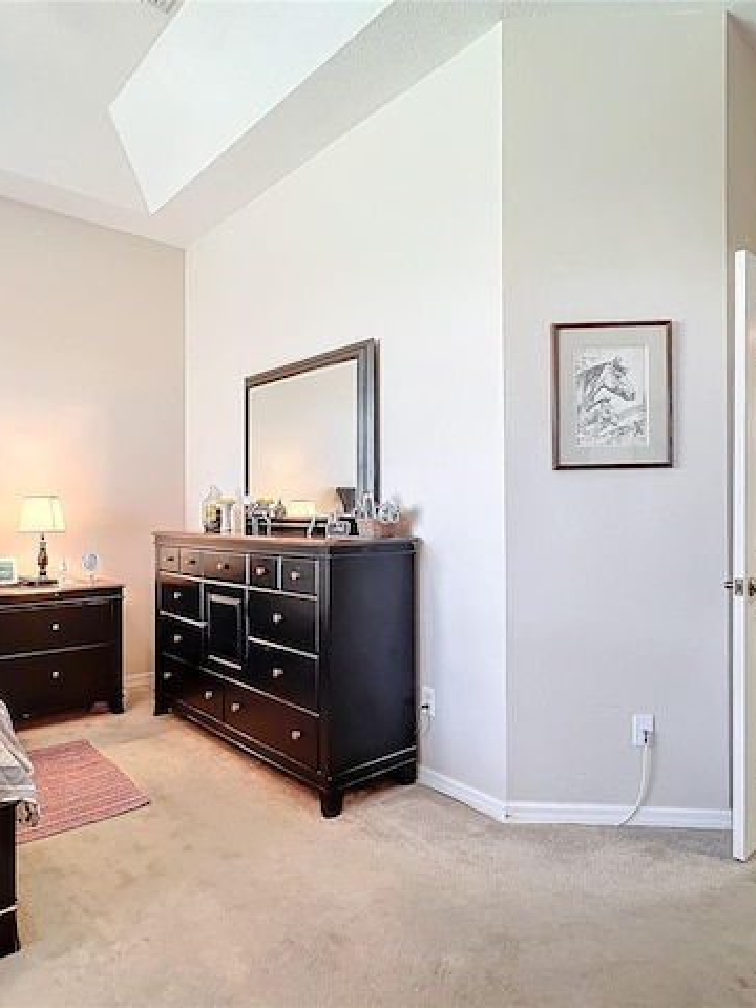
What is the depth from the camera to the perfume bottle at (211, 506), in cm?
377.7
